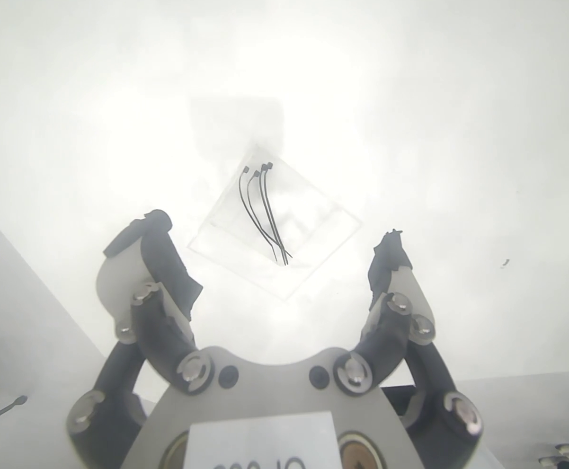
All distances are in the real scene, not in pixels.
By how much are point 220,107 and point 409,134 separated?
148 mm

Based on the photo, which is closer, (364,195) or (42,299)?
(364,195)

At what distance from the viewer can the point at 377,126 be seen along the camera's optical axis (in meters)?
0.163

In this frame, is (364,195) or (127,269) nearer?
(127,269)

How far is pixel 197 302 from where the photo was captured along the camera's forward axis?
23.9cm

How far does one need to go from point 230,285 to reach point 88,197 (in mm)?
154

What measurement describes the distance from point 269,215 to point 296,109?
0.088 metres

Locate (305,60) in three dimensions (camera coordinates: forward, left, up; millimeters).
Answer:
(143, -14, 122)

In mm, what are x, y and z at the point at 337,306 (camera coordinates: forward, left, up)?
(250, -61, -82)

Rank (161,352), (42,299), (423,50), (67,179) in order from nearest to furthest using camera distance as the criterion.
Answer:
1. (161,352)
2. (423,50)
3. (67,179)
4. (42,299)

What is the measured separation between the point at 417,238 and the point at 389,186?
0.063 meters

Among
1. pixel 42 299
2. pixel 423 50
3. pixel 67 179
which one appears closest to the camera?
pixel 423 50

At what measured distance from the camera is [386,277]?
9.9cm

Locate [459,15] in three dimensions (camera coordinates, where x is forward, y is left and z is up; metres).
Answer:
(0.135, -0.113, 0.142)

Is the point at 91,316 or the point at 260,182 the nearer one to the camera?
the point at 260,182

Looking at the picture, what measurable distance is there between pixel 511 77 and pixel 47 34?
32.1 cm

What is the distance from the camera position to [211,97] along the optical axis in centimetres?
15.0

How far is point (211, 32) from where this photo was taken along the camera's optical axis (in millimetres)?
134

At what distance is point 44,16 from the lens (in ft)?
0.414

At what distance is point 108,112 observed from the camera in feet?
0.500

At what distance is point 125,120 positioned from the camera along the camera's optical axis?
0.508 ft

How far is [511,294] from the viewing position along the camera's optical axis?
245 mm

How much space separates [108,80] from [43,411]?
1.315 m
